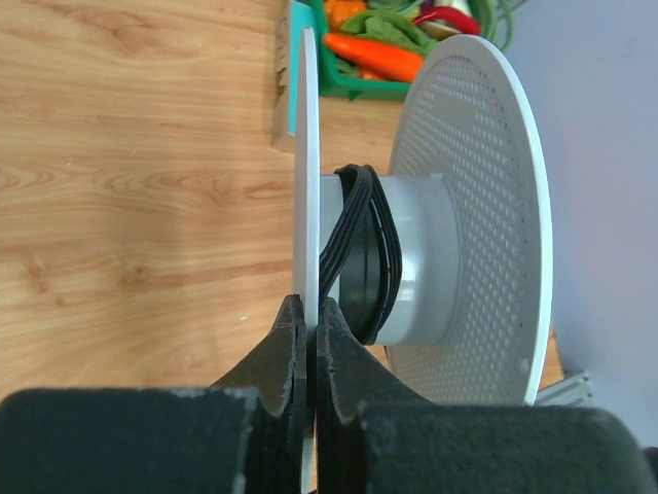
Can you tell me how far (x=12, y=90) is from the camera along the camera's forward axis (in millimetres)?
426

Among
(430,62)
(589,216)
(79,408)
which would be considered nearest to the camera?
(79,408)

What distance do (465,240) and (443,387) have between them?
0.06 metres

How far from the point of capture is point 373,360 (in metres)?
0.09

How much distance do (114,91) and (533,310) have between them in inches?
19.55

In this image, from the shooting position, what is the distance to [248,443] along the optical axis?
3.3 cm

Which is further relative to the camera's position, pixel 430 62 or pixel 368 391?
pixel 430 62

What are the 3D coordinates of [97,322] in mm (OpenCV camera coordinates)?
(-228, 74, 427)

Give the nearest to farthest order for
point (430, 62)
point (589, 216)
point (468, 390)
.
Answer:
1. point (468, 390)
2. point (430, 62)
3. point (589, 216)

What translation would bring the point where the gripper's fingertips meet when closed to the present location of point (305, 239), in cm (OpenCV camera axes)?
(0.0, -2.1, -3.4)

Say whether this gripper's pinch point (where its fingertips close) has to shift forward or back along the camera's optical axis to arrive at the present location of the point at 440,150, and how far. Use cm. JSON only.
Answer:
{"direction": "forward", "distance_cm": 3.7}

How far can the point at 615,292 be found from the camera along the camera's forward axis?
78.4 centimetres

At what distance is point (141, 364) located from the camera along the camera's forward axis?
1.448 feet

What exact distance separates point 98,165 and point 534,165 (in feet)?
1.47

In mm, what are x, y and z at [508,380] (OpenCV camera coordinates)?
(53, 40, 133)

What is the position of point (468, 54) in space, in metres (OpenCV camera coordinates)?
(0.051, -0.071, 0.166)

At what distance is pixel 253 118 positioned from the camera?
565mm

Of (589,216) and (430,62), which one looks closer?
(430,62)

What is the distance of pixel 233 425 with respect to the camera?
32 millimetres

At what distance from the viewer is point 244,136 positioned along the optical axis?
0.55m

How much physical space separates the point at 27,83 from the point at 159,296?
0.823ft

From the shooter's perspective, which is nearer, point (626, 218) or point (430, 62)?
point (430, 62)

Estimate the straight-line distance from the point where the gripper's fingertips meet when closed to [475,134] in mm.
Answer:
83

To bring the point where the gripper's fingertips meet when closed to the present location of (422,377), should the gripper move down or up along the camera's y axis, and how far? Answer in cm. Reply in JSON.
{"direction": "down", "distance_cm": 3.8}

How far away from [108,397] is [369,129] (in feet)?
2.19

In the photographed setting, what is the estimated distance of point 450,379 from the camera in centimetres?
16.9

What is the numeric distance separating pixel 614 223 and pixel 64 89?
842 mm
